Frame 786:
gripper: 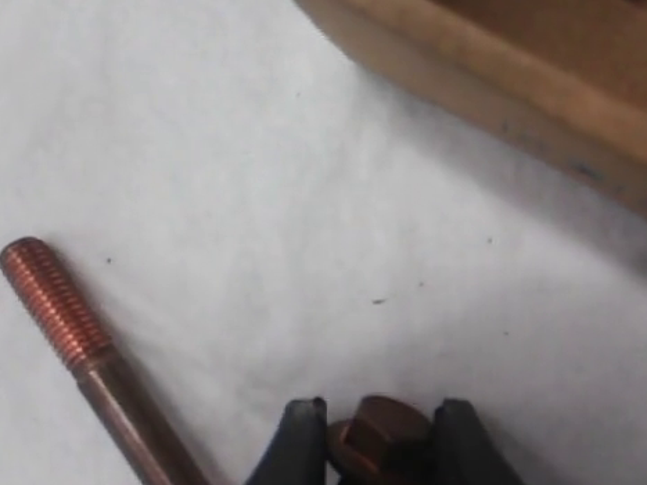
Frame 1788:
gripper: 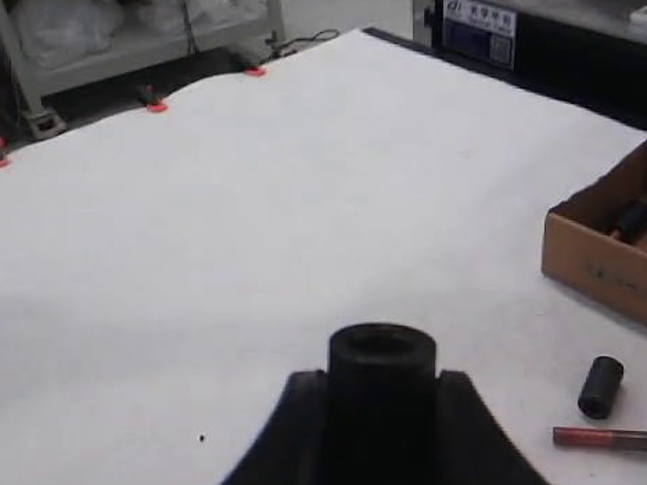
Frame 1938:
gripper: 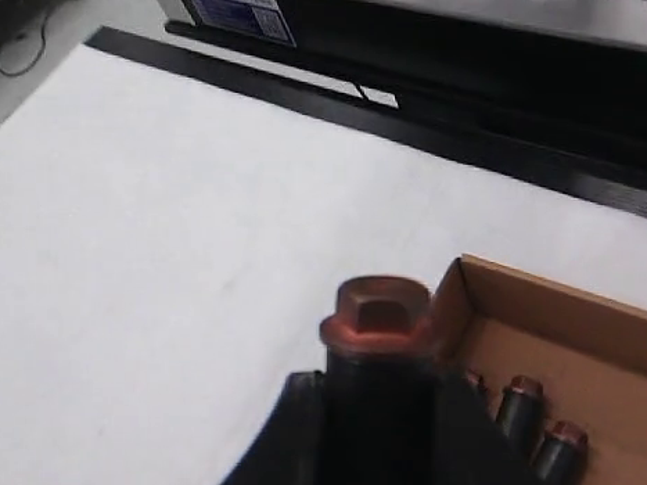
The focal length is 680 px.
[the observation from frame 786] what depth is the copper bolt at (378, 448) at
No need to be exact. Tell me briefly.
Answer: 104mm.
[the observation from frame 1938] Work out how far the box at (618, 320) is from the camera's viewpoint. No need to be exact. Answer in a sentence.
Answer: The box at (618, 320) sits about 296mm away.
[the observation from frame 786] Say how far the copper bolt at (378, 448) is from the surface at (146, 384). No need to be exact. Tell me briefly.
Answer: About 61mm, straight-line.
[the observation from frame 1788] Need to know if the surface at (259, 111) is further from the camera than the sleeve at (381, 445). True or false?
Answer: true
